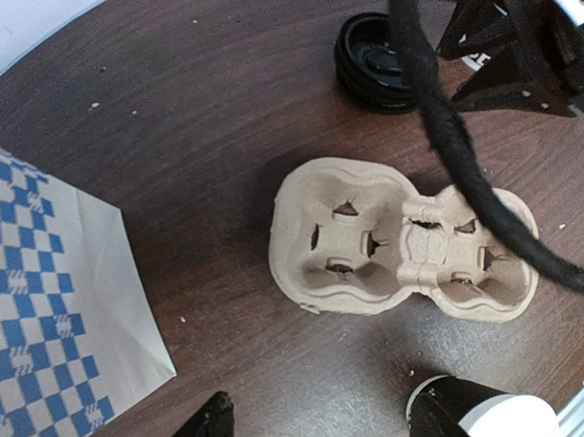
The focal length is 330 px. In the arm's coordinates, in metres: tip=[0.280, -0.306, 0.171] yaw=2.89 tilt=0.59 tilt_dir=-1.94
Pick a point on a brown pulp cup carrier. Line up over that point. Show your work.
Brown pulp cup carrier: at (359, 242)
Going straight down, the gripper lands at: (306, 341)
Offset right in the picture: about 0.042 m
Offset up in the picture: about 0.079 m
Picture right, in the arm's axes = (cos(yaw), sin(yaw)) = (cos(2.89), sin(2.89)) = (-0.969, 0.249)
Picture up, in the arm's axes = (-sin(yaw), cos(yaw)) = (-0.249, -0.969)
Move = offset right * picture right + offset up * picture up = 0.042 * (-0.969, 0.249) + 0.079 * (-0.249, -0.969) = (-0.060, -0.066) m
Target = tip + move = (0.280, -0.306) + (-0.060, -0.066) = (0.220, -0.372) m
Length of the move = sqrt((-0.060)^2 + (-0.066)^2) = 0.089 m
Lined up already (within 0.02 m)? 0.089 >= 0.02, so no
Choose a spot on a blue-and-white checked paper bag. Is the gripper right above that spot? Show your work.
Blue-and-white checked paper bag: at (82, 351)
Going straight down, the gripper lands at: (306, 341)
Offset right in the picture: about -0.121 m
Offset up in the picture: about 0.002 m
Picture right, in the arm's axes = (cos(yaw), sin(yaw)) = (cos(2.89), sin(2.89)) = (-0.969, 0.249)
Picture up, in the arm's axes = (-sin(yaw), cos(yaw)) = (-0.249, -0.969)
Move = offset right * picture right + offset up * picture up = -0.121 * (-0.969, 0.249) + 0.002 * (-0.249, -0.969) = (0.117, -0.032) m
Target = tip + move = (0.280, -0.306) + (0.117, -0.032) = (0.397, -0.338) m
Length of the move = sqrt(0.117^2 + (-0.032)^2) = 0.121 m
Lined up (within 0.02 m)? 0.121 >= 0.02, so no
